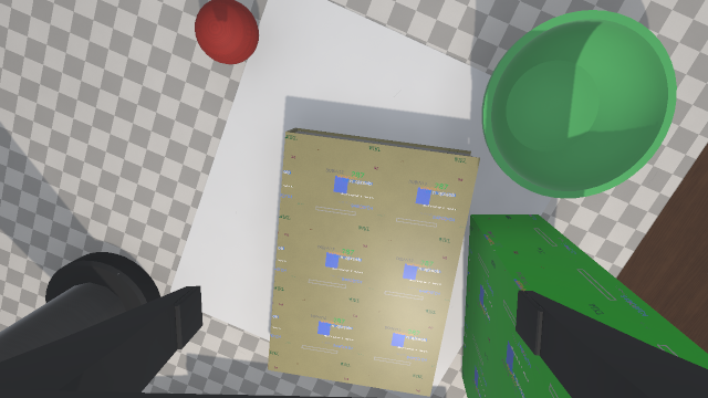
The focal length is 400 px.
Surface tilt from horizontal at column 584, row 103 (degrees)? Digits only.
0
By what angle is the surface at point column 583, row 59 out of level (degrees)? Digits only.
46
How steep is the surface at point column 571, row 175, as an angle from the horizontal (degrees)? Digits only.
63
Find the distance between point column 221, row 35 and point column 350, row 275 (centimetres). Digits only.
17.8
